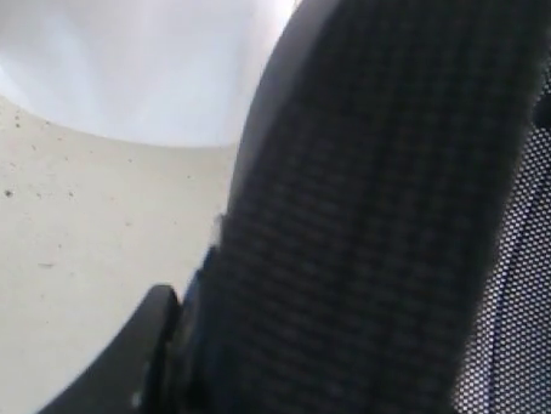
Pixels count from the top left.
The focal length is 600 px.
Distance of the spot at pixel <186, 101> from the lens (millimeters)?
about 309 millimeters
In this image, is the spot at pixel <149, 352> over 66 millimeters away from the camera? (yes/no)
yes
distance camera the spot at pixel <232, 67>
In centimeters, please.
about 29.8 centimeters
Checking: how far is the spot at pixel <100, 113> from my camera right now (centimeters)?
about 32.3 centimeters
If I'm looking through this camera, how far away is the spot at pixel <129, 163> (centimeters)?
about 33.6 centimeters
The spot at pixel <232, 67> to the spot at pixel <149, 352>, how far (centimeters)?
about 22.8 centimeters
